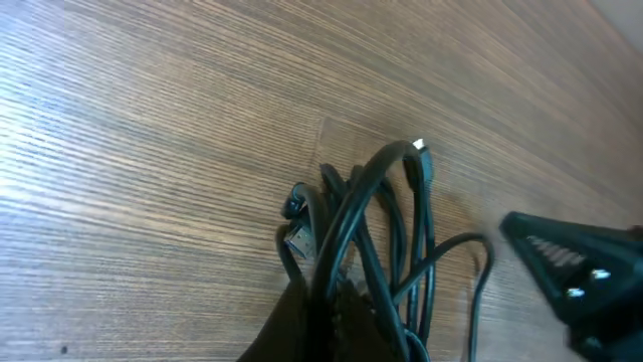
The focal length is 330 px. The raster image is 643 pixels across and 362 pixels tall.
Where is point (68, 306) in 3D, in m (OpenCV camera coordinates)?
(-0.120, 0.059, 0.152)

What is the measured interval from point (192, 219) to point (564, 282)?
0.824 feet

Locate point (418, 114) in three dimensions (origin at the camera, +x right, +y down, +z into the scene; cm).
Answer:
(7.8, -5.5, 26.3)

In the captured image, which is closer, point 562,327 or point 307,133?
point 307,133

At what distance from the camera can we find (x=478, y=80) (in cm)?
30.1

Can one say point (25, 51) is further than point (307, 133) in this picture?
No

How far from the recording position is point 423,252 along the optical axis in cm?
24.8

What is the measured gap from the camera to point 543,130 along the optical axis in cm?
34.6

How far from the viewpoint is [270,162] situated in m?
0.203

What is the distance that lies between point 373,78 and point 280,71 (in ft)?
0.241

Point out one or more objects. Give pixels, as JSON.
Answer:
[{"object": "whitish-tipped plug", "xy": [419, 151]}]

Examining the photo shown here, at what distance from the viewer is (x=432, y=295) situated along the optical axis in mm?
247

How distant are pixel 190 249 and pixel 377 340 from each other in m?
0.144

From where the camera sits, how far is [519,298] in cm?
31.4

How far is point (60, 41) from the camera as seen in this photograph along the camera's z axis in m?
0.156

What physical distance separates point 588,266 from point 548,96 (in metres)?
0.217

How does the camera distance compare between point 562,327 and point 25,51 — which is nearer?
point 25,51

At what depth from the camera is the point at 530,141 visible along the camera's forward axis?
0.334 metres
